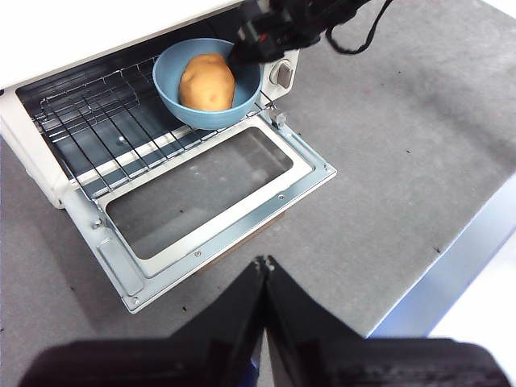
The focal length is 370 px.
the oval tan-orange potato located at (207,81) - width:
0.062 m
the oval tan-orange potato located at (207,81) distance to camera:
0.402 m
